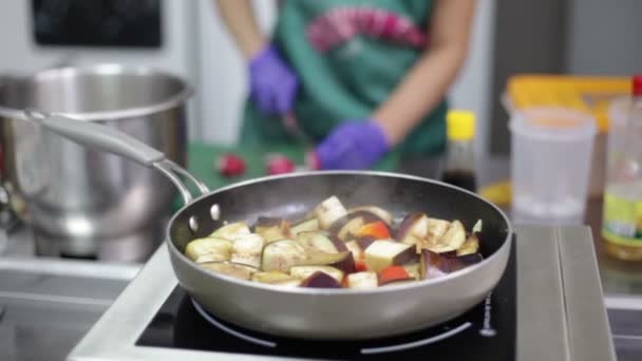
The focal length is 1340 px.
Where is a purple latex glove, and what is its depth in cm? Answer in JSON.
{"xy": [352, 147], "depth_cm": 199.6}
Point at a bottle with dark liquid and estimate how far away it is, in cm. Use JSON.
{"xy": [460, 151], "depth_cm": 156.0}
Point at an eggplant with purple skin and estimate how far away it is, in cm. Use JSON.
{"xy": [445, 264], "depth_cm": 109.8}
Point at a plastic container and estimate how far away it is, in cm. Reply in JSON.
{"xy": [550, 164], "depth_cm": 160.3}
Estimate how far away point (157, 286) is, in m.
1.141
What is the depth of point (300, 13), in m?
2.248
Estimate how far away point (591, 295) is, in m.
1.119
